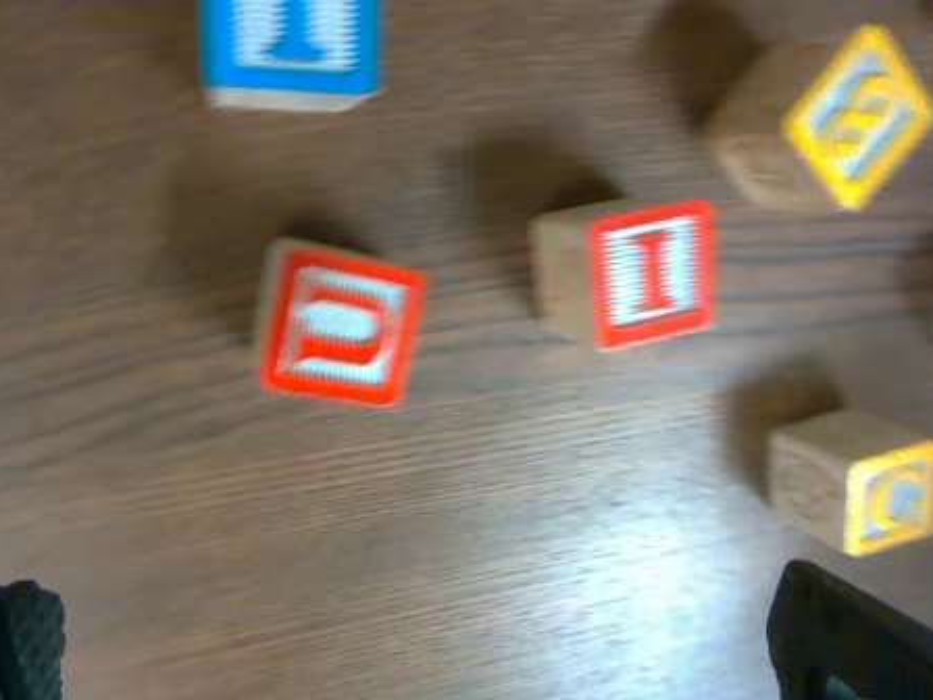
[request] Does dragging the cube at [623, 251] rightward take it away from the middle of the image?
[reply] yes
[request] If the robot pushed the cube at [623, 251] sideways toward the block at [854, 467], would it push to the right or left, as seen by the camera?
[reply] right
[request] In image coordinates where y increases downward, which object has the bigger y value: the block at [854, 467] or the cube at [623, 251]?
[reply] the block
